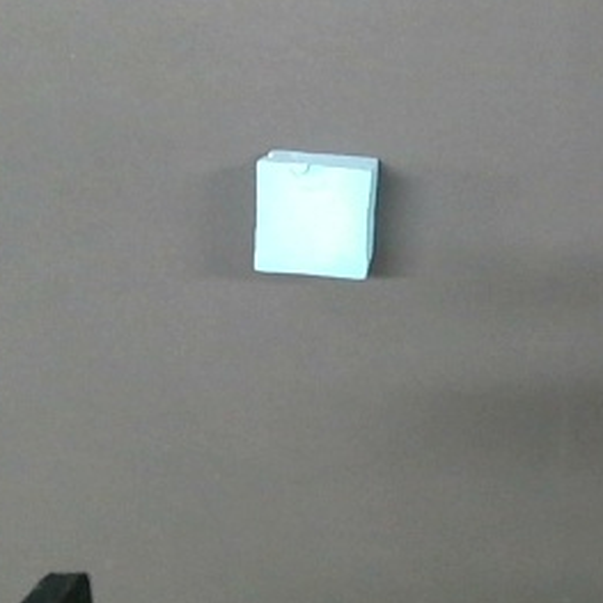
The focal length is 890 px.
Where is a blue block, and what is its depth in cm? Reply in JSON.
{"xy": [317, 200], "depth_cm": 47.0}
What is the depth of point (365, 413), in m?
0.561
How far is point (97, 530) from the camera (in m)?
0.584
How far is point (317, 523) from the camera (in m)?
0.581
